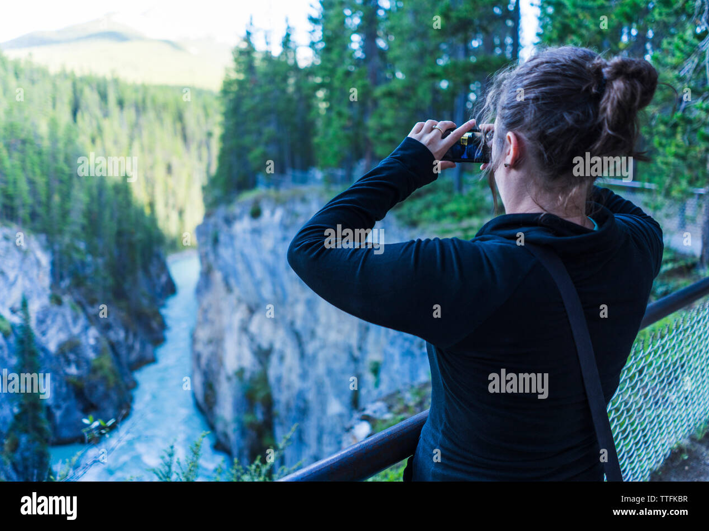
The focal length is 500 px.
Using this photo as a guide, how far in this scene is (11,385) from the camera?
18.0 meters

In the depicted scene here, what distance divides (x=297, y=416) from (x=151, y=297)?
28.5 m

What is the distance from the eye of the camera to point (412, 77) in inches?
706

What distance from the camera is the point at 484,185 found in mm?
15784

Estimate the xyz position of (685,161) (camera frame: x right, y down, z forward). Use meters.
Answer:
(6.04, -1.90, 9.15)

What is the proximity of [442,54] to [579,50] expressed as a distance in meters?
18.2

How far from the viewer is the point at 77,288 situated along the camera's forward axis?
1169 inches

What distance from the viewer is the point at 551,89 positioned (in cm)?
102

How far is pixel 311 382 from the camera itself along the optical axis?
20.6 meters

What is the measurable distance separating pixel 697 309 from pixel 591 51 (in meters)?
2.87

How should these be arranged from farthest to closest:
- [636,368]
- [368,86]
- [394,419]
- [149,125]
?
[149,125]
[368,86]
[394,419]
[636,368]

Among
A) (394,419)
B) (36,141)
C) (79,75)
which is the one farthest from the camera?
(79,75)

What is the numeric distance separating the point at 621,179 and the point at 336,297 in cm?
122

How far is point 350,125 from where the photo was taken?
21.4 metres

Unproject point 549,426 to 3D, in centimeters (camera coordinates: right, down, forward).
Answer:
(42, 35, 108)

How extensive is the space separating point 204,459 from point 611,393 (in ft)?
82.5

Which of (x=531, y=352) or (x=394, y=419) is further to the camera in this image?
(x=394, y=419)

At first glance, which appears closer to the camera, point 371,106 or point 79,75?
point 371,106

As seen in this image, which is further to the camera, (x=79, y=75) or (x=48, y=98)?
(x=79, y=75)

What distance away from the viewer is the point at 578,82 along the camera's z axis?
103 centimetres

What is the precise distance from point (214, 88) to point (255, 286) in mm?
29442

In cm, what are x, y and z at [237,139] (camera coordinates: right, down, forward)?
(-758, -816, 3256)

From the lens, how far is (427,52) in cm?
1814
